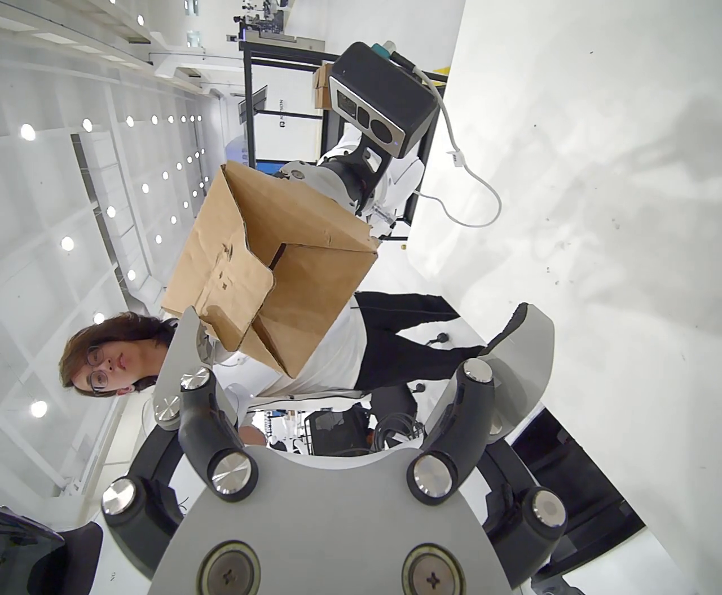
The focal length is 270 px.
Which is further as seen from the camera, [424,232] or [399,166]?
[424,232]

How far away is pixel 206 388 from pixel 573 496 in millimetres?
981

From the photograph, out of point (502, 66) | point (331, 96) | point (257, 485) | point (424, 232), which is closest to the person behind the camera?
point (257, 485)

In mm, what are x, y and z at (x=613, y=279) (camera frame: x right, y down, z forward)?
(298, -17, 275)

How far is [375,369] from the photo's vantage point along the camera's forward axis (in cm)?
90.1

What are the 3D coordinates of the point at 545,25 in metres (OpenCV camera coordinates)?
(0.266, -0.351, 0.309)

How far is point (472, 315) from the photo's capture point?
0.507m

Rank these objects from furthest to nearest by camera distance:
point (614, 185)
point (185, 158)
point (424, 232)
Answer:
point (185, 158), point (424, 232), point (614, 185)

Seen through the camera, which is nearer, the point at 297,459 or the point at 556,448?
the point at 297,459

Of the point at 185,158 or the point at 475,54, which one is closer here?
the point at 475,54

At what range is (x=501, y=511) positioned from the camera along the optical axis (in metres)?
0.071

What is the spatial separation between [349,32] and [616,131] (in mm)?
3542

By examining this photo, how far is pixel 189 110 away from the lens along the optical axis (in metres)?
5.057

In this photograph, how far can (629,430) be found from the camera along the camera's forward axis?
0.870ft

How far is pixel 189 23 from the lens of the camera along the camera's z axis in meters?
3.920

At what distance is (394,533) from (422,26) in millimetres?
2341

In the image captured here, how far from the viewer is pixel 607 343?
11.26 inches

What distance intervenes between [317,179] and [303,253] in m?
0.118

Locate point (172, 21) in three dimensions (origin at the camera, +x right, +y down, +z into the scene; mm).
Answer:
(-2598, -4241, 3880)

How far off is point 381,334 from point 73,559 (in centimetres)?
82.5

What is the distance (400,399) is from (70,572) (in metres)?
1.143

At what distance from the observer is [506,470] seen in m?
0.080

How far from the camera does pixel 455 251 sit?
1.764 feet
